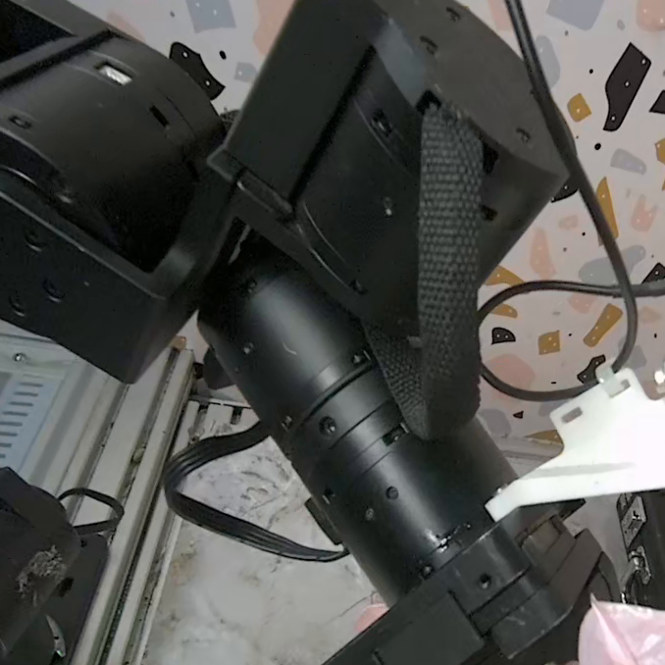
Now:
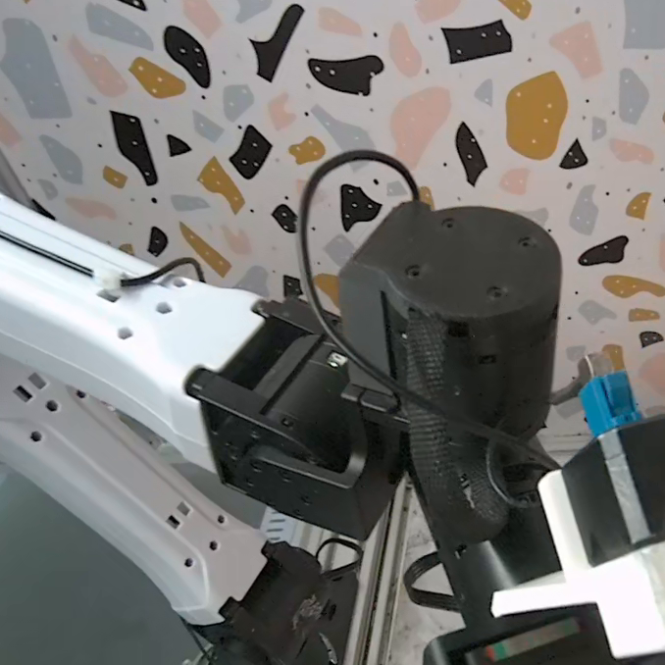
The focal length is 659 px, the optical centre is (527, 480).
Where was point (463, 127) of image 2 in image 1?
hidden
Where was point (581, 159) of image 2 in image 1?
hidden
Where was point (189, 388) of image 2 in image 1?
moved
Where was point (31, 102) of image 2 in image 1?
out of view
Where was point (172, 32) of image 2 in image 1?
out of view
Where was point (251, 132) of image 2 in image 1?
out of view
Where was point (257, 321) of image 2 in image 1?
moved
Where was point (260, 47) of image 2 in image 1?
out of view
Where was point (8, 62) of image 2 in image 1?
out of view
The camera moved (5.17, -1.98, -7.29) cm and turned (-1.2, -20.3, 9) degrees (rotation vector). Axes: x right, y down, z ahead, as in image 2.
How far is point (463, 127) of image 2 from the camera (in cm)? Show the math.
In image 1: hidden, so can't triangulate
Depth: about 56.5 cm
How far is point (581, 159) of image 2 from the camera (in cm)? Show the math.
In image 1: hidden, so can't triangulate
Depth: about 58.3 cm
